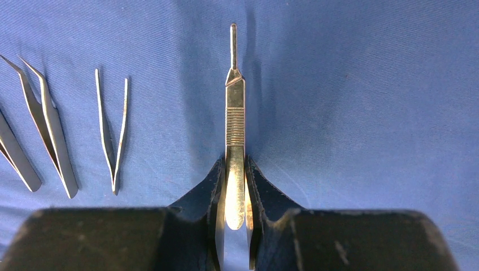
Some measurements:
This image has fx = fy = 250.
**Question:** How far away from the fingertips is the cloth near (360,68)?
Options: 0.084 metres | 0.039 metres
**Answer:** 0.084 metres

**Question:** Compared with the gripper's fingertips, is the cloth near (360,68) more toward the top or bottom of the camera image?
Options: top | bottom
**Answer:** top

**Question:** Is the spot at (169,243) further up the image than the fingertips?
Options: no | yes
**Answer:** no

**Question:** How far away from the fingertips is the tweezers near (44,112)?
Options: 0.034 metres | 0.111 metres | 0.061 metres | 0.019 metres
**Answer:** 0.111 metres

